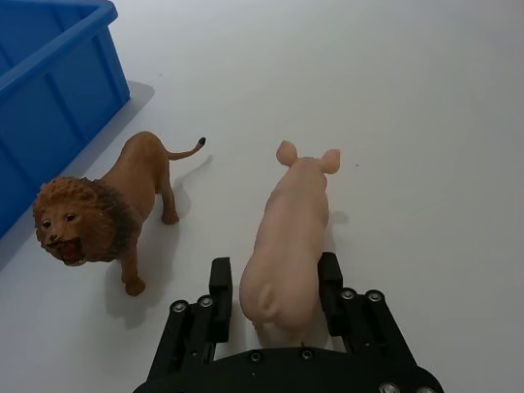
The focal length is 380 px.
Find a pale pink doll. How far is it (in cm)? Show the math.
Position in the image: (291, 229)
Edge pixels: (255, 241), (323, 250)
Apparent span = sqrt((323 - 255)^2 + (250 - 241)^2) = 69 px
Physical span ≈ 2.9 cm
Depth = focal length * physical span / apparent span = 380 * 2.9 / 69 = 16.0 cm
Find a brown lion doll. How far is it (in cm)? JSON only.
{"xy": [109, 209], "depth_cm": 14.5}
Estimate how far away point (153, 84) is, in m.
0.314
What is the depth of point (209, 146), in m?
0.258
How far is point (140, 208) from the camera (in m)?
0.171
